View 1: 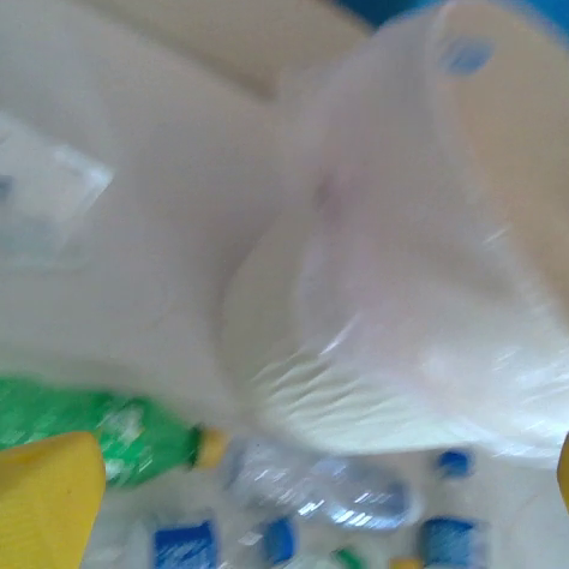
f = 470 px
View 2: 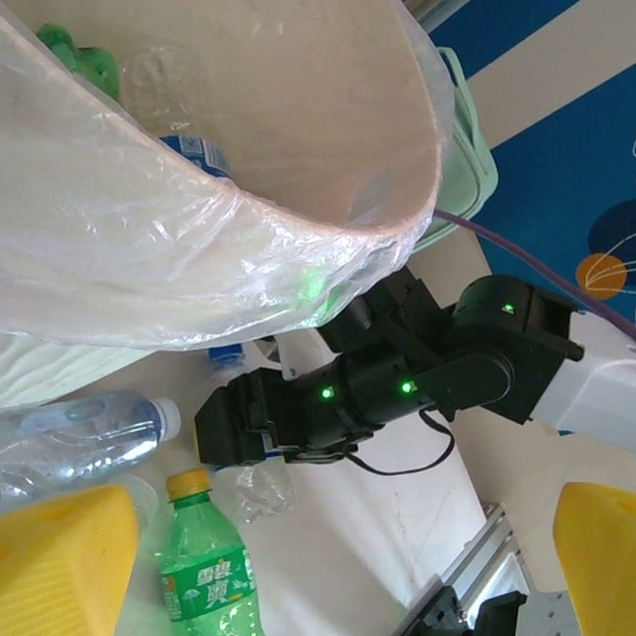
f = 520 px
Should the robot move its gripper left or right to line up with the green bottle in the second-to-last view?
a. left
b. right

a. left

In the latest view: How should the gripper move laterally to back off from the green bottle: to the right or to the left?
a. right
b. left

a. right

